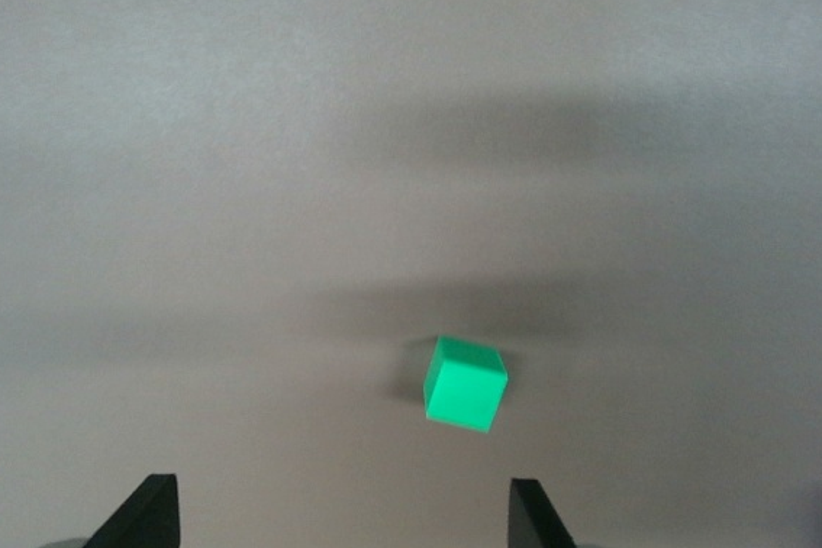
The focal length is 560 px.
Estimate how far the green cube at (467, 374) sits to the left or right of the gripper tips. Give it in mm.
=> right: 54
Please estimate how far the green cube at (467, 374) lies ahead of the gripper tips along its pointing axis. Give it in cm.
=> 12.3
